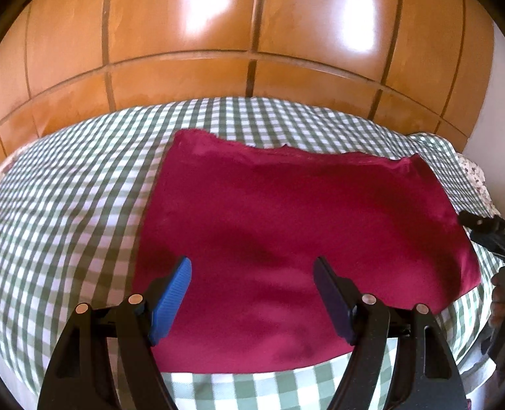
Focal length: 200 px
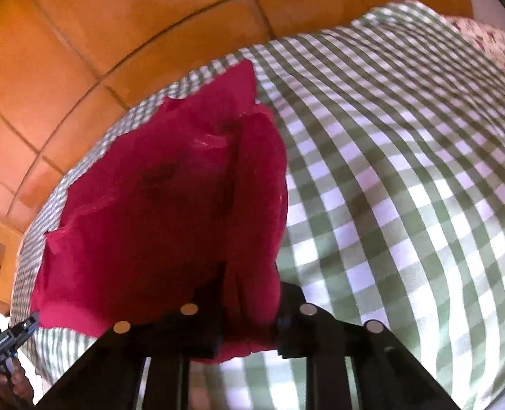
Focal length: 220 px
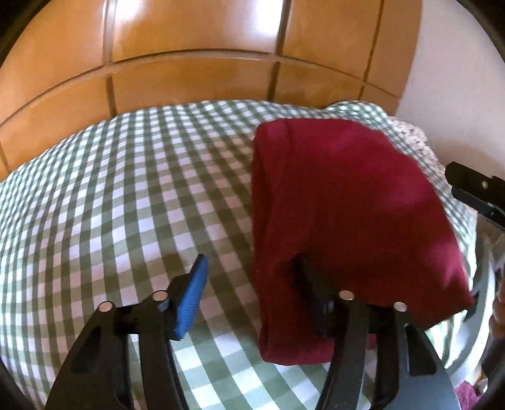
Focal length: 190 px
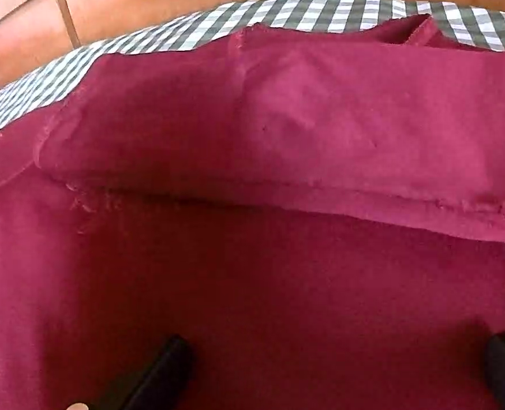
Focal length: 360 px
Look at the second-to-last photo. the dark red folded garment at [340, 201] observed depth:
0.117 m
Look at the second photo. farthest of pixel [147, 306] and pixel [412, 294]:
Pixel [147, 306]
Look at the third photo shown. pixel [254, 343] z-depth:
0.108 m
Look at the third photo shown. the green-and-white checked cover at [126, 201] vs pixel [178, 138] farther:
Pixel [178, 138]
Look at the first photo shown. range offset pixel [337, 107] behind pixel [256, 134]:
0.164 m
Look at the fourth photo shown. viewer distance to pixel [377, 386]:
0.090 m
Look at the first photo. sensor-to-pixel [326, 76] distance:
0.424 m
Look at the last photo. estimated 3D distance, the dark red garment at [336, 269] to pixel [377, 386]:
0.043 m
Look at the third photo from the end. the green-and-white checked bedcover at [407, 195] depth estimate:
0.111 m
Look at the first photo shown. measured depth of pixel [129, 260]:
0.156 m
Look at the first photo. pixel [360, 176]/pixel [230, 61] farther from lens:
Pixel [230, 61]
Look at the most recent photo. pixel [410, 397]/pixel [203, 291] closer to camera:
Pixel [410, 397]
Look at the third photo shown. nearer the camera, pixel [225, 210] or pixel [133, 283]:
Pixel [133, 283]
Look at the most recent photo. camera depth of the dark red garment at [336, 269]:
0.119 m
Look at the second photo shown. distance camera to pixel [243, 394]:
0.096 m
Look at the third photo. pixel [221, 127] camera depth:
0.301 m
